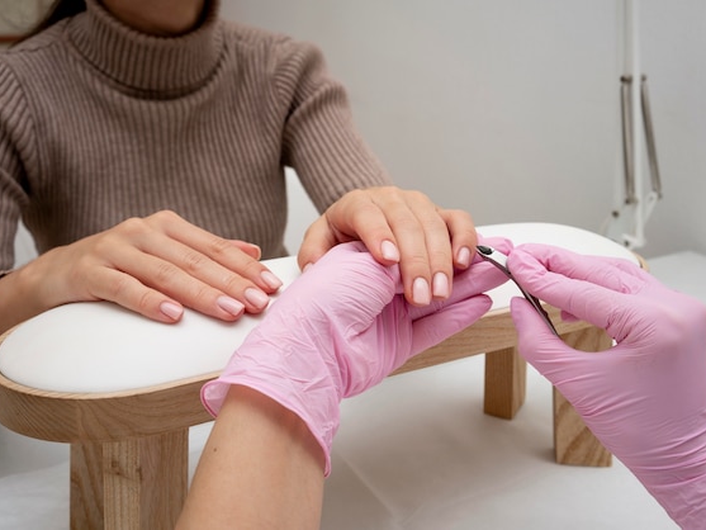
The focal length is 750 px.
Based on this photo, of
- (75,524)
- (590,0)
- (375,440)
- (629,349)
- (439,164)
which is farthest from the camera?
(439,164)

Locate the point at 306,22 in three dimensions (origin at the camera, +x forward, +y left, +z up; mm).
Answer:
(2266, 142, 737)

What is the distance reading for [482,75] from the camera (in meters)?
1.69

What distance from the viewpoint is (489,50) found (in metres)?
1.65

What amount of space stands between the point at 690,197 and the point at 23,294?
1.17 meters

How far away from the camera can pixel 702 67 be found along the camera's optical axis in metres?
1.28

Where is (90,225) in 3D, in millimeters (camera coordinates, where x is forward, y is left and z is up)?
(1057, 370, 56)

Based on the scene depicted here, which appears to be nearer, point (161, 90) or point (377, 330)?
point (377, 330)

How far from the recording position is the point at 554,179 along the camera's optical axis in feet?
5.17

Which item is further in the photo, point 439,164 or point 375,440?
point 439,164

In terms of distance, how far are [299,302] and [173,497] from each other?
0.80ft

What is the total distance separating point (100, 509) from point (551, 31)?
1.24m

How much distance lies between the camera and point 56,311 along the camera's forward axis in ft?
2.08

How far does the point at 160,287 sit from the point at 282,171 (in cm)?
60

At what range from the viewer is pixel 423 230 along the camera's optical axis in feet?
2.13

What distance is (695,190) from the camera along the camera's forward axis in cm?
138

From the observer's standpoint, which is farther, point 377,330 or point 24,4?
point 24,4

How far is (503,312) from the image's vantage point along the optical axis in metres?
0.70

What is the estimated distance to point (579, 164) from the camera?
1515mm

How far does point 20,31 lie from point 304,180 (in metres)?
1.80

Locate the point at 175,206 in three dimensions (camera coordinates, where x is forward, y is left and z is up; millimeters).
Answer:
(1102, 261, 87)

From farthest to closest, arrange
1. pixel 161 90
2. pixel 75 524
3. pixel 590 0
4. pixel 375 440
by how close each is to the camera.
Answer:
pixel 590 0
pixel 161 90
pixel 375 440
pixel 75 524

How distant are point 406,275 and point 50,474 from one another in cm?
51
